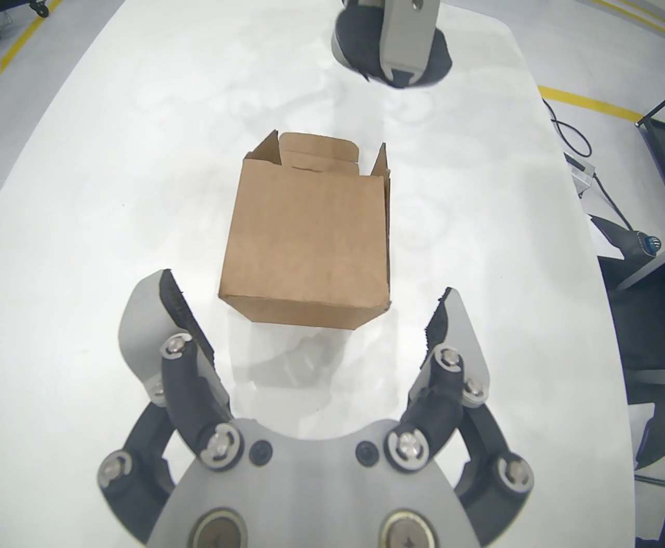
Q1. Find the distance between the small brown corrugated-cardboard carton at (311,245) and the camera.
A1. about 12 cm

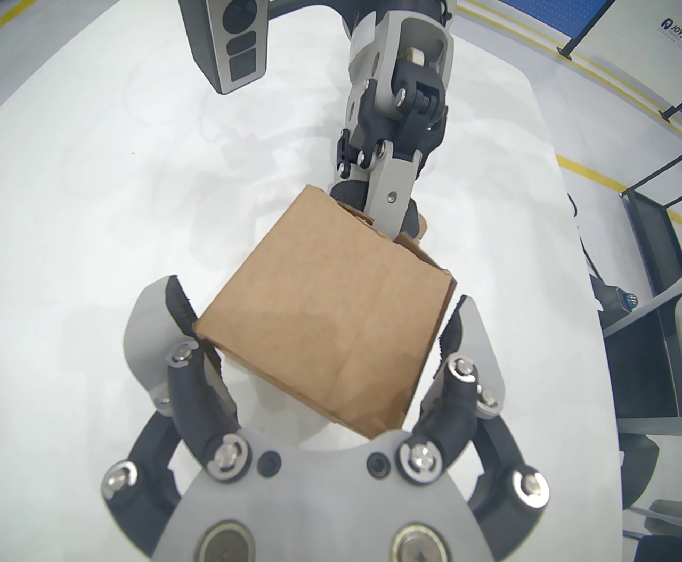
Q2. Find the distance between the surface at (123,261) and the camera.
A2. about 16 cm

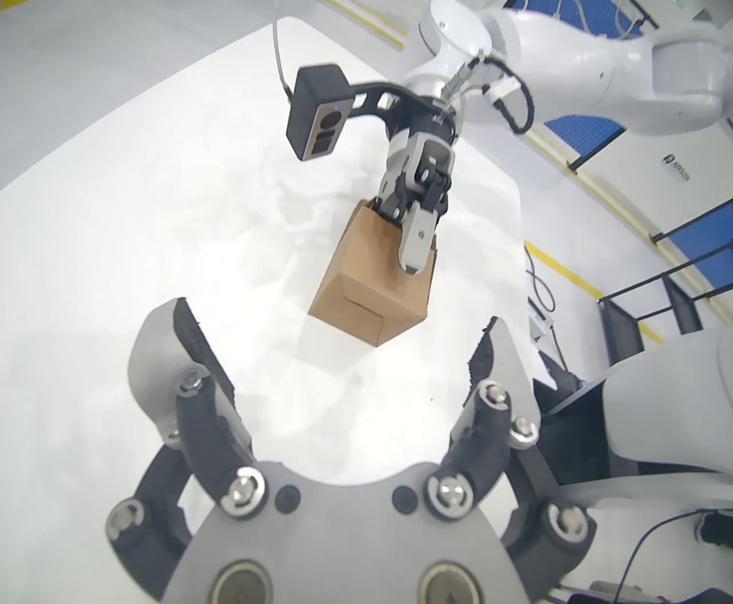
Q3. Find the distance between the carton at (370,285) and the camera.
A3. about 21 cm

